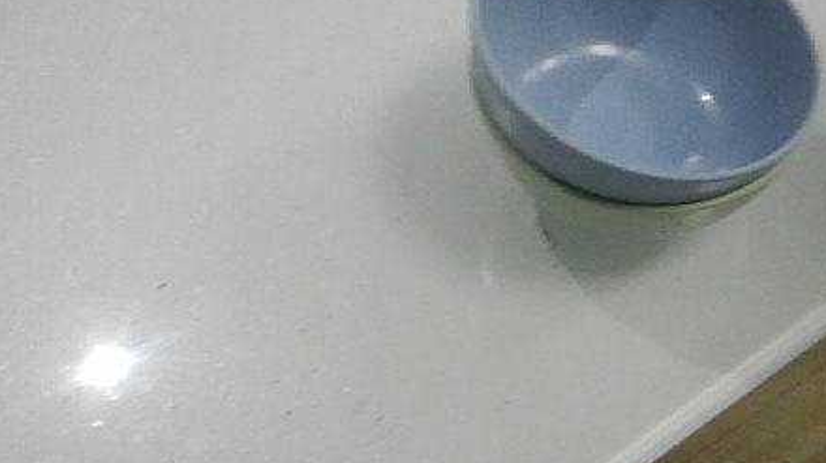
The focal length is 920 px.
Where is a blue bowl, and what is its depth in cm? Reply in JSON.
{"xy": [648, 70], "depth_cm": 39.5}
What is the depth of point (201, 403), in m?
0.359
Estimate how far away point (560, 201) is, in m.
0.337
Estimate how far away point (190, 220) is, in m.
0.394
